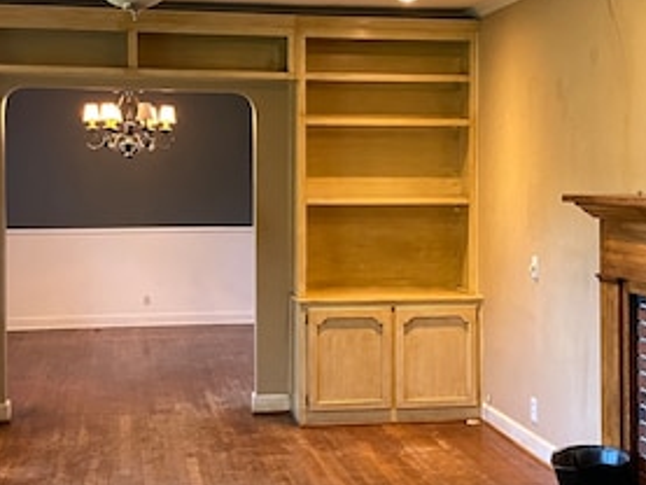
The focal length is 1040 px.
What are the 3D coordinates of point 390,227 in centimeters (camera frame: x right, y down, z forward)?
(45, -10, 682)

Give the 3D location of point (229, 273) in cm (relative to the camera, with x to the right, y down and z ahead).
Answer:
(-98, 33, 1090)

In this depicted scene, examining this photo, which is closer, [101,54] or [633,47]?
[633,47]

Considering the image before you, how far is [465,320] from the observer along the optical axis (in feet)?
21.2

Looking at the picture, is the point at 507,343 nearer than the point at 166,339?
Yes

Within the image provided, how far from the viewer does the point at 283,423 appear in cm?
646

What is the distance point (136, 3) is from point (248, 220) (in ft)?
24.9

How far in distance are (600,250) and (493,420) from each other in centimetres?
211

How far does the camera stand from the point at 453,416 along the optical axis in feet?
21.3

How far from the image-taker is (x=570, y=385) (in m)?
5.19

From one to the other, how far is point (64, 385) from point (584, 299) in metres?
4.23

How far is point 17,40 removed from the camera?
20.6 feet

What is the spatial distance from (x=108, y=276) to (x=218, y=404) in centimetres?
402

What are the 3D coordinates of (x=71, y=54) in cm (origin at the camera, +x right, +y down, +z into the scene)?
(-154, -115, 631)

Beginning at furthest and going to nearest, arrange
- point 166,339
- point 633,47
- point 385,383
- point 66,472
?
point 166,339
point 385,383
point 66,472
point 633,47

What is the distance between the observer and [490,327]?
250 inches

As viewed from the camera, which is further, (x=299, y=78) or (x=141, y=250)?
(x=141, y=250)

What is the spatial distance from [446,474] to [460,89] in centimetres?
261

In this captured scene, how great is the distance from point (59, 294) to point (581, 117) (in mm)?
6962

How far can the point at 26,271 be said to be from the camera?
10.6 m

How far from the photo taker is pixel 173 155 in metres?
10.8

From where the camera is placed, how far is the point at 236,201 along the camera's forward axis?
10.9 m

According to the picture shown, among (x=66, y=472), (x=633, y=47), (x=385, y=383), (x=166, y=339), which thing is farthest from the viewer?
(x=166, y=339)
